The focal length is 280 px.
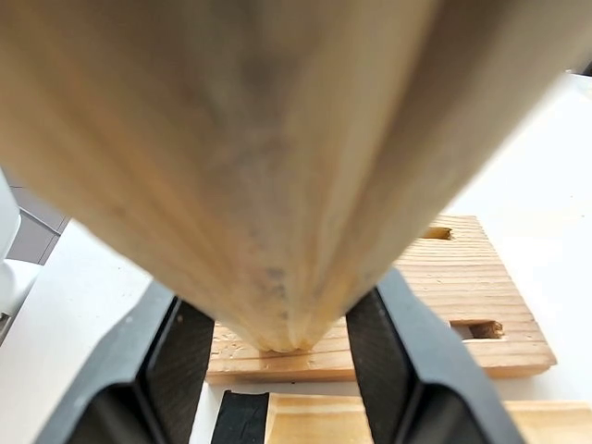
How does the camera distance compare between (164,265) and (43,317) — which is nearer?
(164,265)

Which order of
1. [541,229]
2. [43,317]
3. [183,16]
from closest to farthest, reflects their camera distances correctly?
[183,16]
[43,317]
[541,229]

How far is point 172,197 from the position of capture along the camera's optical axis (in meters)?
0.05

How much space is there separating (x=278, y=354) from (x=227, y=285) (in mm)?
93

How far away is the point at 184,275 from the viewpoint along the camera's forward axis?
0.200 feet

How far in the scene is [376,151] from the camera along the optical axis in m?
0.04

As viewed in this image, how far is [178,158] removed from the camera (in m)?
0.04

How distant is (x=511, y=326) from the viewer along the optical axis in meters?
0.16

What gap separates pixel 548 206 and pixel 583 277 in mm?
79

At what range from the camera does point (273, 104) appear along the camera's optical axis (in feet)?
0.12

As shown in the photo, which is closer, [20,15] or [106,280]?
[20,15]

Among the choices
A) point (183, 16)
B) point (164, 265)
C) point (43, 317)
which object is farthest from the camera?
point (43, 317)

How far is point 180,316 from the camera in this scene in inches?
2.67

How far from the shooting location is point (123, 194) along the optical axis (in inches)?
1.78

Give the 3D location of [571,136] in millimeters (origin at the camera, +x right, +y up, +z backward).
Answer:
(358, 129, -351)

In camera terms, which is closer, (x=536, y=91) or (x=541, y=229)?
(x=536, y=91)

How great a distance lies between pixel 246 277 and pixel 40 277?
0.772ft

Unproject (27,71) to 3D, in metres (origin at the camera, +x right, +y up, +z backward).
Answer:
(-0.035, 0.022, -0.037)

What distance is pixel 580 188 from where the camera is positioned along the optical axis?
297 mm

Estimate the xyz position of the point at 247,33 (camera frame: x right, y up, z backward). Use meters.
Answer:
(-0.005, 0.025, -0.034)

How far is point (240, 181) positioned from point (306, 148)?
0.01 metres
